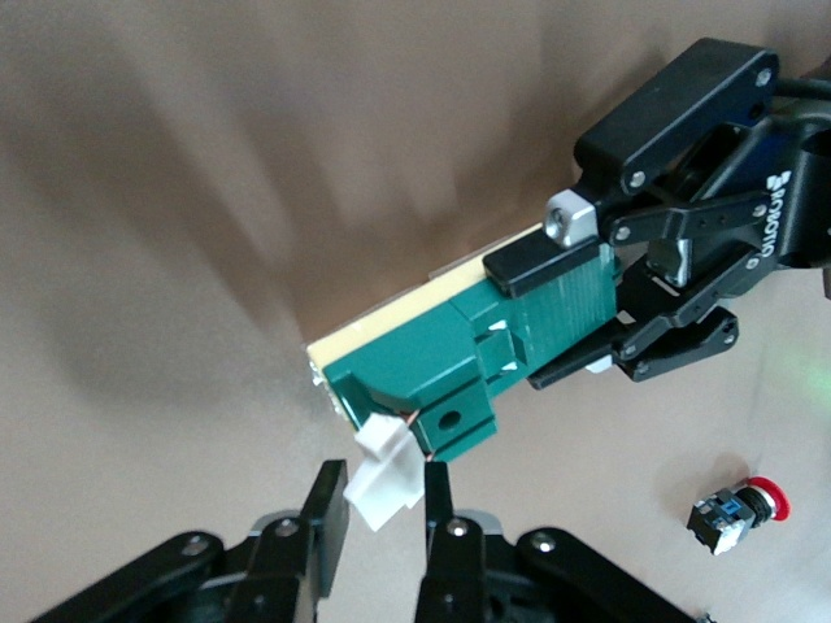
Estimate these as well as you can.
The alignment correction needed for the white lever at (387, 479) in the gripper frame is 1 millimeter right and 12 millimeters up.
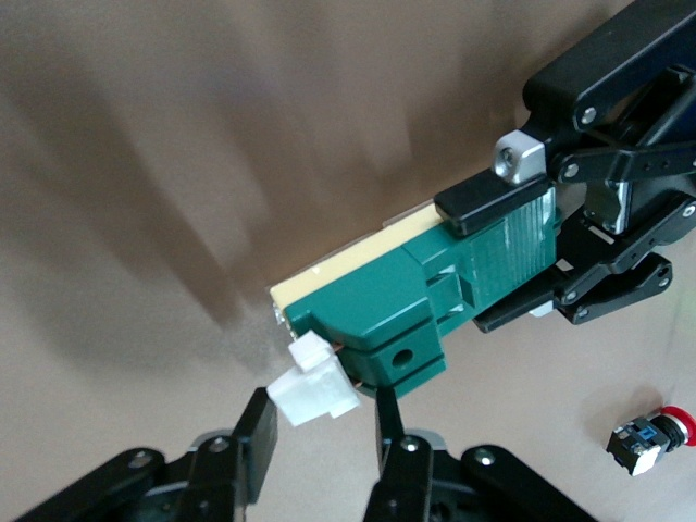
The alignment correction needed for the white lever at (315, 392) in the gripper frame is 1 millimeter left and 17 millimeters up.
